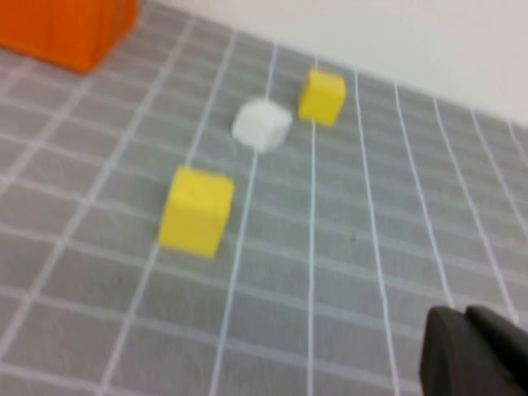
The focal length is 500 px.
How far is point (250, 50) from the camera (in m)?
0.538
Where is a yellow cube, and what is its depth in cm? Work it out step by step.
Position in the image: (195, 218)
Edge pixels: (186, 251), (206, 172)
Span in pixels = √((206 - 186)² + (251 - 172)²) = 81 px
Real span ≈ 4.8 cm
Distance from the camera = focal length × real span / span in pixels = 500 × 4.8 / 81 = 29.6 cm
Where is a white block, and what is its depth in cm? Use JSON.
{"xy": [262, 123], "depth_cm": 38.4}
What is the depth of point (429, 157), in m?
0.480
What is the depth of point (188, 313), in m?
0.264
